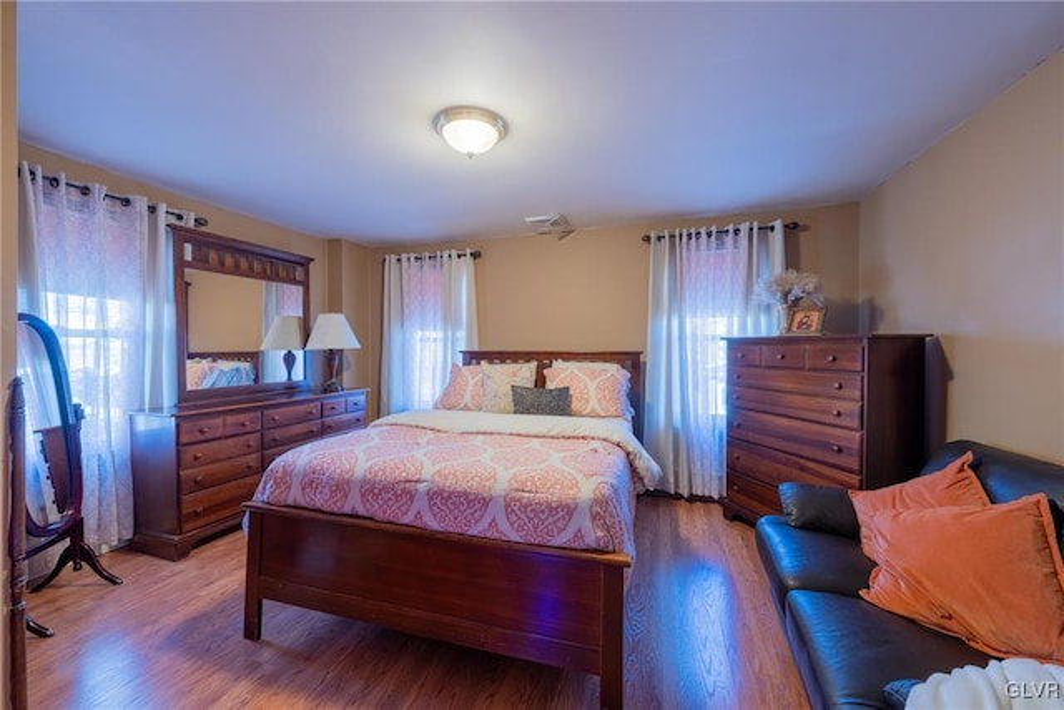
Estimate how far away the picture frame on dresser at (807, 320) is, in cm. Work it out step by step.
Opposite edges: (787, 323), (822, 323)
Physical span ~ 23.6 cm
Span in the image = 822 - 787 = 35 px
Focal length ~ 430 px
Depth = focal length * physical span / span in the image = 430 * 23.6 / 35 = 289.9 cm
